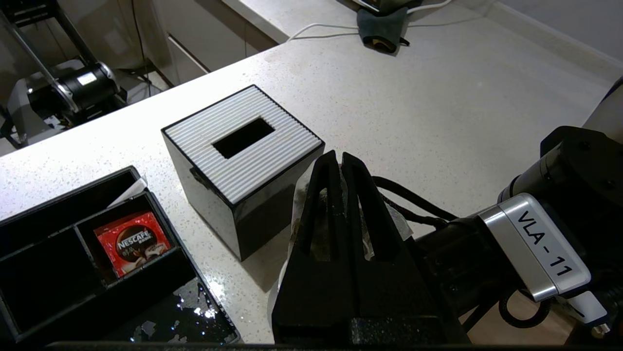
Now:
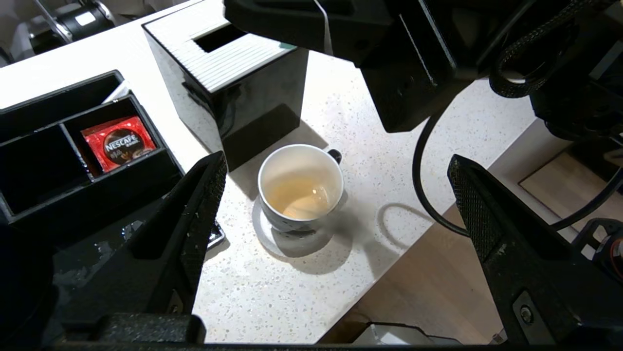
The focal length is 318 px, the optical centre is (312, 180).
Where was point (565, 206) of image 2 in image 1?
hidden
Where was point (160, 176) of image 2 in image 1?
[172, 271]
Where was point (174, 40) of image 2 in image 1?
[193, 145]
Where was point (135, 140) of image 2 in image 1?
[148, 236]
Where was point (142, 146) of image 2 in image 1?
[155, 242]
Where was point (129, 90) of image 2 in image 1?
[145, 188]
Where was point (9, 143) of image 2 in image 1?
[21, 251]
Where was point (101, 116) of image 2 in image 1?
[115, 213]
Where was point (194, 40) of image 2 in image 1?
[214, 144]
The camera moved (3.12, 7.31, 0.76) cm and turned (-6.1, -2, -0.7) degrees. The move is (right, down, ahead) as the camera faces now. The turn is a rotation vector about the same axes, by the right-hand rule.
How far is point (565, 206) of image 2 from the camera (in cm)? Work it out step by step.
Same point in image 1: hidden, so can't triangulate
Depth by eye: about 134.9 cm
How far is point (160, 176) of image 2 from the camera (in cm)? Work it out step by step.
Same point in image 1: (172, 271)
Lens distortion: small
Corrected for the turn = (172, 271) rotated by (6.1, 2, 0.7) degrees = (187, 233)
Disparity in y = 233 - 176 = 57 px
Pixels from centre = 233 - 180 = 53 px
Depth = (focal length * move down - pixels from centre * move ahead) / disparity = (318 * 7.31 - 53 * 0.76) / 57 = (2324.58 - 40.28) / 57 = 2284.3 / 57 = 40.1 cm
